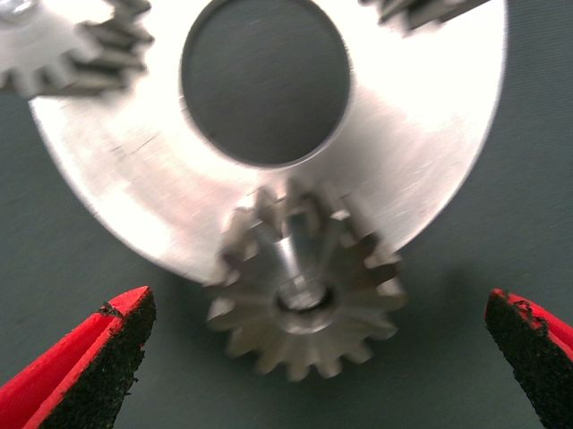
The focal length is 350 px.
So how far away from us is point 513,101 in this picture (cm)? Round it.
=> 10 centimeters
Quick one: depth of the round silver plate at 429,170 (cm)? Round it.
=> 10 centimeters
How far is point 236,206 beyond point 46,21 as seen from the camera (cm)? Round it.
=> 4 centimeters
What depth would a depth sensor at the camera report for the larger gear at 305,291 (cm)? Round it.
=> 9 centimeters
Camera distance of point 236,49 (cm)? Round it.
=> 10 centimeters
How far off is point 104,130 from whoever took this picture (cm)? Round it.
=> 10 centimeters
Find the depth of point 510,327. I need it in cm. Round it.
=> 9 centimeters
What distance separates the round silver plate at 429,170 from the larger gear at 305,291 (cm)? Round it.
=> 5 centimeters
